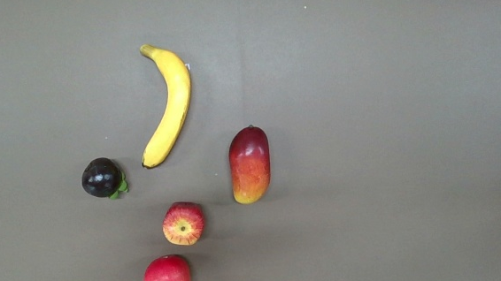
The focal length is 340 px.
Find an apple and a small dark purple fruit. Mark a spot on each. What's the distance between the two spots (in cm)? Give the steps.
Apple: at (183, 223), depth: about 52.2 cm
Small dark purple fruit: at (103, 177), depth: about 52.2 cm
Difference across the image: about 14.1 cm
Depth difference = 52.2 - 52.2 = 0.0 cm
Total distance = sqrt(difference across the image^2 + depth difference^2) = sqrt(14.1^2 + 0.0^2) = 14.1 cm
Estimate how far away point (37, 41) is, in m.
0.534
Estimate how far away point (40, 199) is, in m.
0.580
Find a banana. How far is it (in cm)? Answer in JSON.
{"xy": [173, 70], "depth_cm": 50.8}
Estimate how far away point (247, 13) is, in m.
0.527
